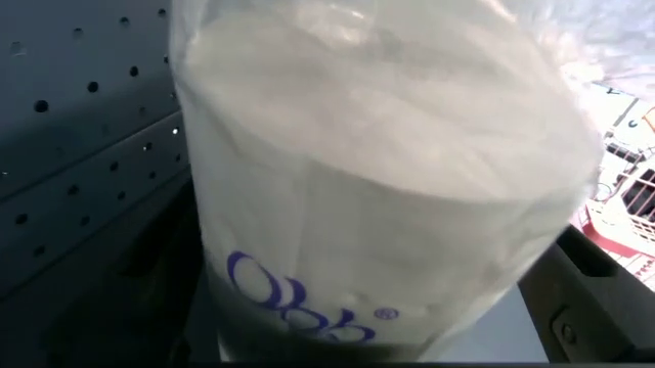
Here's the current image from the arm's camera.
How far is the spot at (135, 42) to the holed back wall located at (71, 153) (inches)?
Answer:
Roughly 2.7 inches in a straight line.
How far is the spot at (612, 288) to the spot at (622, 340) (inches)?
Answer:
Roughly 0.5 inches in a straight line.
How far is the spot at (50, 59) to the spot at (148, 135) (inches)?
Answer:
Roughly 2.9 inches in a straight line.
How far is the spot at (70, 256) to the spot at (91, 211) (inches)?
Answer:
Roughly 1.1 inches in a straight line.
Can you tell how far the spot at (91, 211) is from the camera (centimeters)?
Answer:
It's roughly 19.5 centimeters from the lens.
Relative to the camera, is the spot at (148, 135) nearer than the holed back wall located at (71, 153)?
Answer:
no
